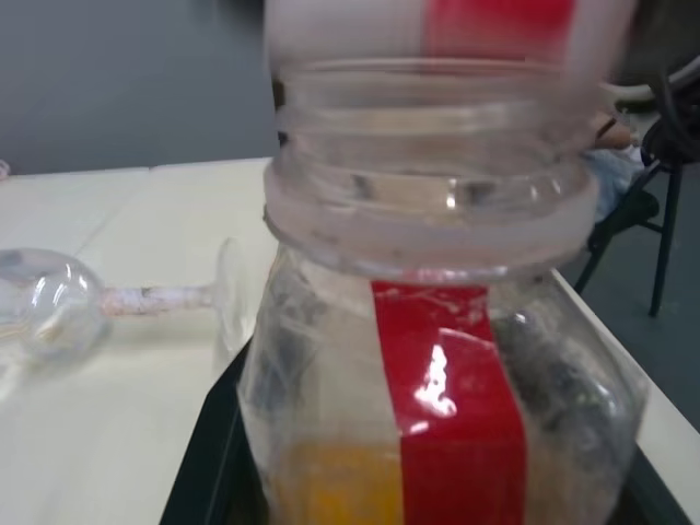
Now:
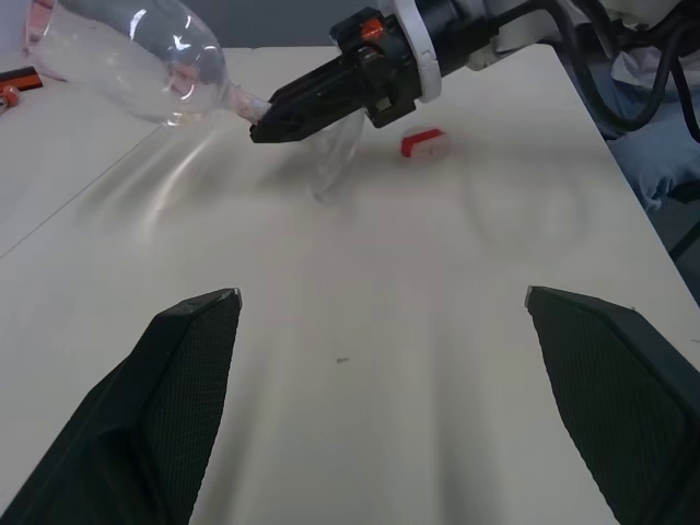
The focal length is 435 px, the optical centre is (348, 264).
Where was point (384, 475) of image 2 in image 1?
out of view
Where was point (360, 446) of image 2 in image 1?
out of view
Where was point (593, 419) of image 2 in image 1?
on the gripper
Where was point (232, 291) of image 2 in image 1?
on the gripper
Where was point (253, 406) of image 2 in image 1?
out of view
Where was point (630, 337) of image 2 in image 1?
on the gripper
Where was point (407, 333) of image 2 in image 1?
out of view
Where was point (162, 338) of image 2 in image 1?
on the gripper
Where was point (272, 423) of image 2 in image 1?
out of view
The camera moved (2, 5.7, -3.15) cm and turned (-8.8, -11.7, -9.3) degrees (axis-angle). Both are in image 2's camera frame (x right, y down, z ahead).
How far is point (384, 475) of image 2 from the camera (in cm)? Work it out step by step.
In image 1: out of view, so can't triangulate
Estimated depth: about 15.6 cm
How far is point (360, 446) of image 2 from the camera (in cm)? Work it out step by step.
In image 1: out of view, so can't triangulate
Estimated depth: about 16.4 cm
